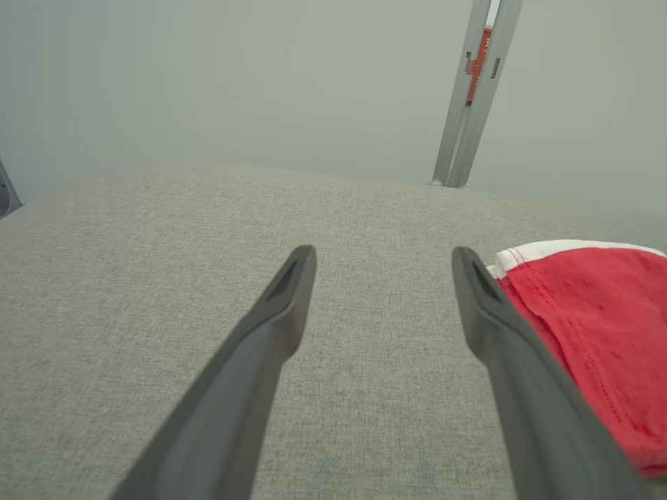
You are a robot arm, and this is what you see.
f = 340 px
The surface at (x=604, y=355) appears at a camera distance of 170mm.
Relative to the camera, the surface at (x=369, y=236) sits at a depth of 312mm.
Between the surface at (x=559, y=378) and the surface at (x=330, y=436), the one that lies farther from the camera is the surface at (x=330, y=436).
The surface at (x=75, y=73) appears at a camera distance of 687mm.
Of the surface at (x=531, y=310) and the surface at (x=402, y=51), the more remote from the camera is the surface at (x=402, y=51).
